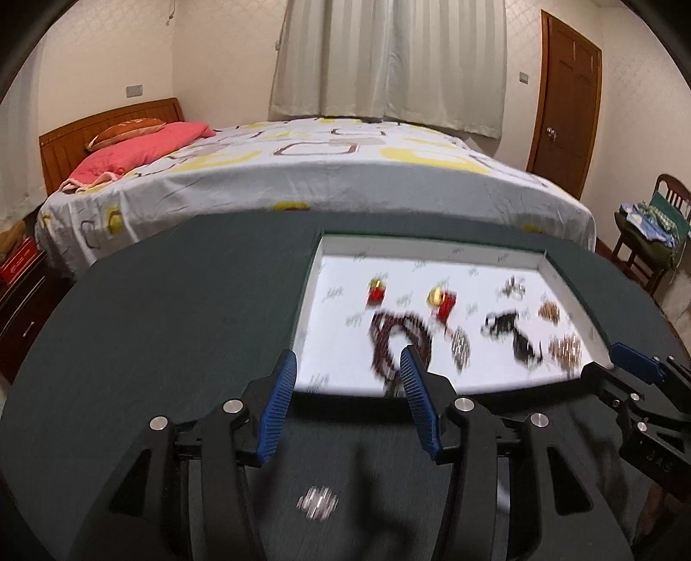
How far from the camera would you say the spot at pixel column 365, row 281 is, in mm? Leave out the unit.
298

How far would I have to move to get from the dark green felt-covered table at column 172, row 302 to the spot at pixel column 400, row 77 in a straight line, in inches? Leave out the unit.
73.5

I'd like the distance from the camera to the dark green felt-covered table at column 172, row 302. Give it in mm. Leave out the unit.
267

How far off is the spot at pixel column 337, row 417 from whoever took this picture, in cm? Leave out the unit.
17.6

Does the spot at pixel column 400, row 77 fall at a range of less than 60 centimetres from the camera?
no

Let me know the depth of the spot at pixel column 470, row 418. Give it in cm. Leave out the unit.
6.7

